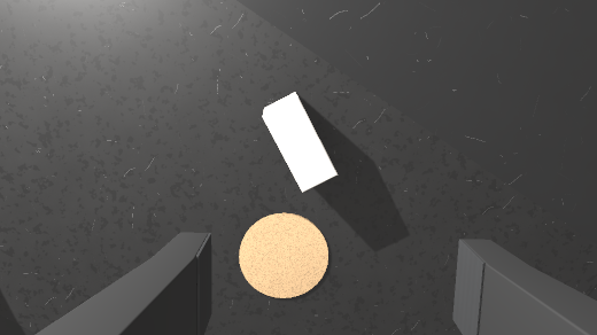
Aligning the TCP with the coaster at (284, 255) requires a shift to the left.
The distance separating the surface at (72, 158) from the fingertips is 40.4 cm.
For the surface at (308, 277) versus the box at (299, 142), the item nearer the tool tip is the box.
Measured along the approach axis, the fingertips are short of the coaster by 34.7 cm.
